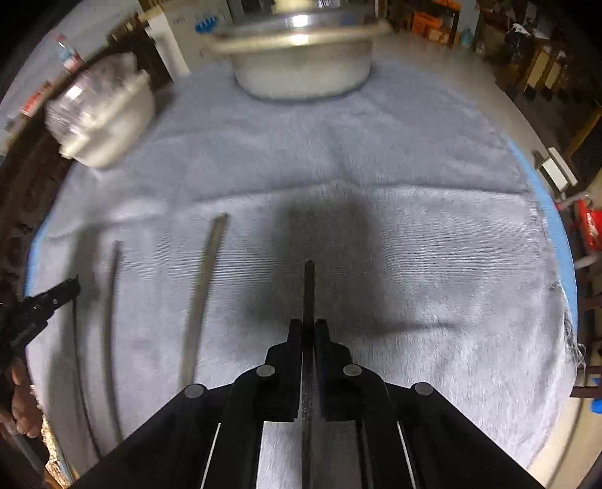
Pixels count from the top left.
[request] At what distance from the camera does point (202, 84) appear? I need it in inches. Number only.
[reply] 12.0
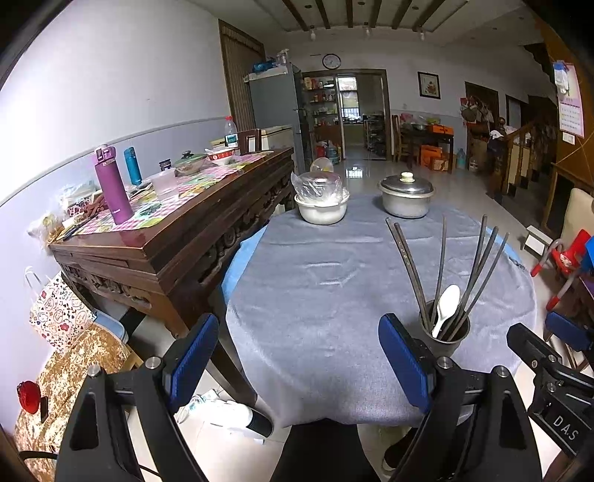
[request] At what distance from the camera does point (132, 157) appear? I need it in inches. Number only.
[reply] 33.8
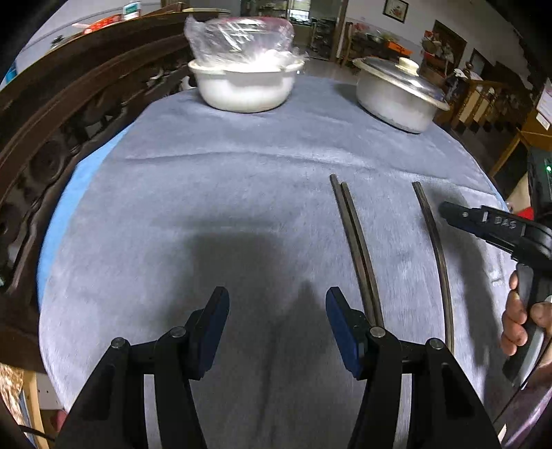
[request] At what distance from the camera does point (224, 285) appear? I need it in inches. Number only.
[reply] 6.0
